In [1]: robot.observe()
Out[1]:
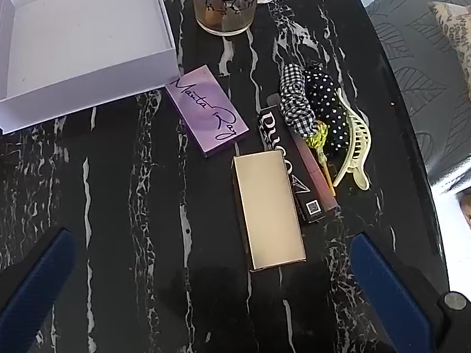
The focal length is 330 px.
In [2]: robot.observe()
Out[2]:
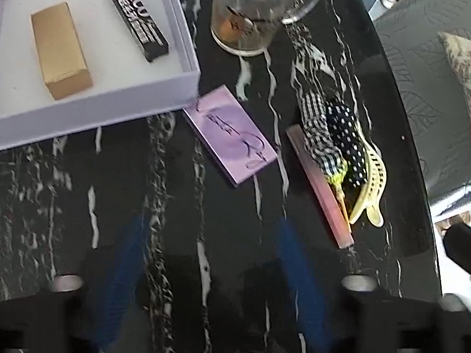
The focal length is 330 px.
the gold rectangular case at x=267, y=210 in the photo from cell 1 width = 47 millimeters.
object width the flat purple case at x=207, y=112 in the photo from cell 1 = 53 millimeters.
